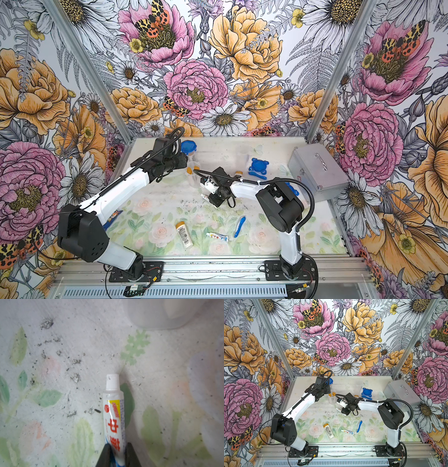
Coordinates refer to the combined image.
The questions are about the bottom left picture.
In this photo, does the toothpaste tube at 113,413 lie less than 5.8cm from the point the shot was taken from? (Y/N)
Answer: N
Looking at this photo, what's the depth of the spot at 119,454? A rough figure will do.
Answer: around 8cm
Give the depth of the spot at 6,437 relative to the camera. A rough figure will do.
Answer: around 13cm
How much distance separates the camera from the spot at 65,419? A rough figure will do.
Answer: around 11cm
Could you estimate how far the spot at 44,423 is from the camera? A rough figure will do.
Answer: around 12cm
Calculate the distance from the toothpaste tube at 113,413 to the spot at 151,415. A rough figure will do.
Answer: around 4cm
